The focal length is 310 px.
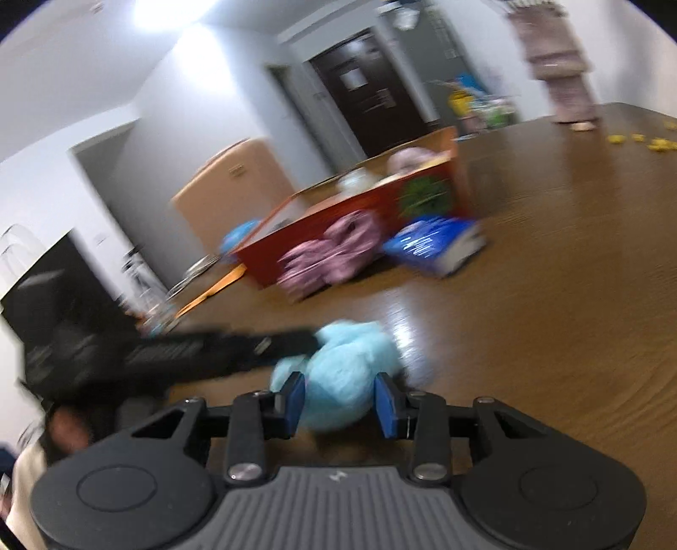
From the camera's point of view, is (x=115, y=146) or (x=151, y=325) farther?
(x=115, y=146)

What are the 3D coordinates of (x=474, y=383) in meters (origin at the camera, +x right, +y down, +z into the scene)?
(0.073, 0.042, 0.157)

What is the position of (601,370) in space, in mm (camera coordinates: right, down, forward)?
(130, 32, 114)

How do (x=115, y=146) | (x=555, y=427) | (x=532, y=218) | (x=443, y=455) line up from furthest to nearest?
(x=115, y=146), (x=532, y=218), (x=555, y=427), (x=443, y=455)

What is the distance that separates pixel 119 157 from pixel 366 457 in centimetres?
455.3

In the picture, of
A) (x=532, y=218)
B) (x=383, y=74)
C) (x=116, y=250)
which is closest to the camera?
(x=532, y=218)

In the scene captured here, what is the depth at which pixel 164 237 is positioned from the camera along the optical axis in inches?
144.78

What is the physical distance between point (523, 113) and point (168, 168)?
11.480 feet

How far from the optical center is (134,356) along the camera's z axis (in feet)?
0.40

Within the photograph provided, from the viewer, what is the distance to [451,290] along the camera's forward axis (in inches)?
9.02

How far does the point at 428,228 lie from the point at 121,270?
303.0 cm

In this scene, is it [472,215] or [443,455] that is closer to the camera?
[443,455]

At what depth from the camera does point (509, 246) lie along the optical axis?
0.23 metres

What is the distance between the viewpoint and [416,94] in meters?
3.72

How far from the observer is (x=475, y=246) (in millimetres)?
244

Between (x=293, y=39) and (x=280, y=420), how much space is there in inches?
206.52

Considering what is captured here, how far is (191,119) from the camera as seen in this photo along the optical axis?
2.58 metres

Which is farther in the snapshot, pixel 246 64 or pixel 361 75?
pixel 361 75

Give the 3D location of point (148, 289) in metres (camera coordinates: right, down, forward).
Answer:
(-1.697, -0.146, 2.429)

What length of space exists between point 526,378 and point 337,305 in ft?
0.63

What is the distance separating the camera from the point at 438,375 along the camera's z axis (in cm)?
17.5

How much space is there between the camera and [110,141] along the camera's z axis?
9.387ft

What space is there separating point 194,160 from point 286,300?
331.7 cm
